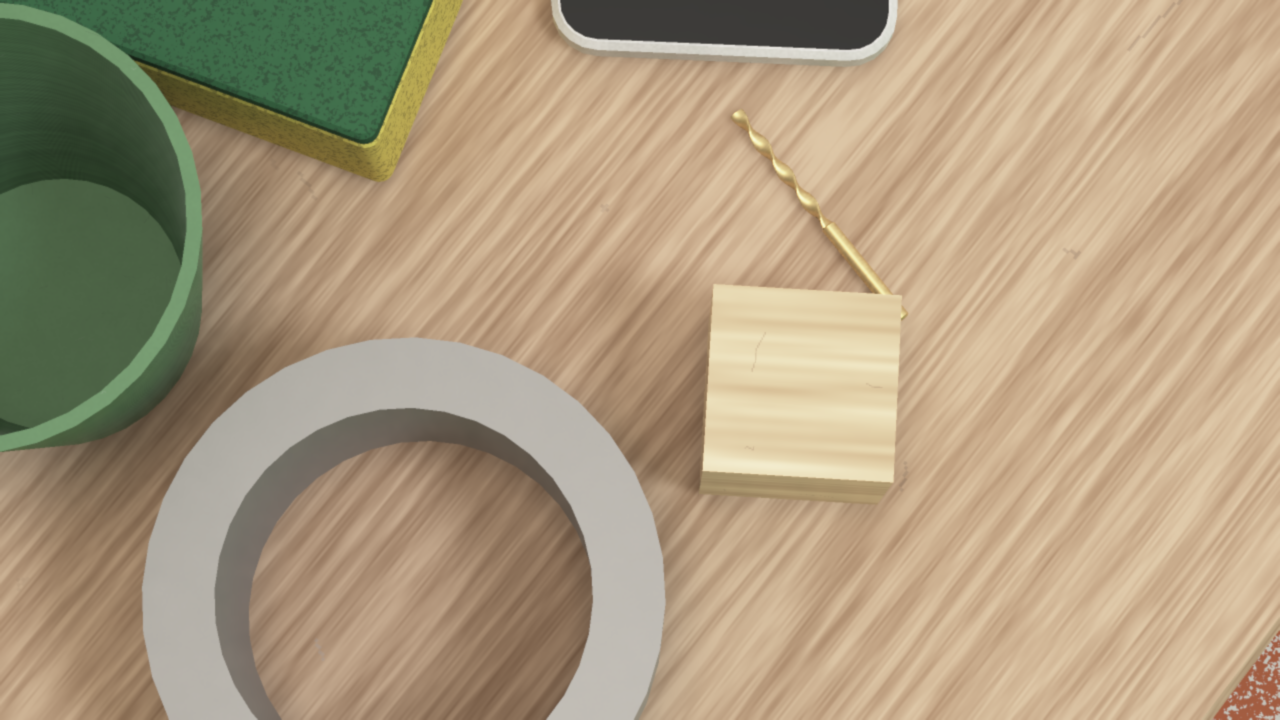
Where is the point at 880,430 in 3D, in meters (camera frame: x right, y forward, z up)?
(0.050, 0.555, -0.015)

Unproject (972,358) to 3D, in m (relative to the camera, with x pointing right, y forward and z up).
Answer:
(0.074, 0.598, 0.000)

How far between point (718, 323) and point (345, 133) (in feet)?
0.29

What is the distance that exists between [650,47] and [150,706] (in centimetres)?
18.2

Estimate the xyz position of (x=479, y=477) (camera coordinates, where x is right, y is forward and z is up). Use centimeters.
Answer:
(-3.5, 59.3, -2.6)

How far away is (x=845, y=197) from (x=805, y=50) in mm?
34

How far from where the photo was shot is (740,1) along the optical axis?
60.3 cm

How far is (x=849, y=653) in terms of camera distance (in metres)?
0.59

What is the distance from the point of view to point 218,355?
598 millimetres

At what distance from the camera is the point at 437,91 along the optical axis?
608 millimetres

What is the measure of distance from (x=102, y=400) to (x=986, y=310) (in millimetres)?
200

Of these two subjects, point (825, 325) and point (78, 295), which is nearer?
point (825, 325)

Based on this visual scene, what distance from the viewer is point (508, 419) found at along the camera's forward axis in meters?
0.55

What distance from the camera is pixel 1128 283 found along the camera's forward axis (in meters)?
0.60

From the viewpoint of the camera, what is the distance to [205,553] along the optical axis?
21.35 inches

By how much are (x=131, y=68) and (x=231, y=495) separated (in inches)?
3.46

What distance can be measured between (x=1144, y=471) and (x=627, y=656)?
5.14 inches

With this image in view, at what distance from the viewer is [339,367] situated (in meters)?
0.55

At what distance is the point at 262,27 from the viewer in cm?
56.9
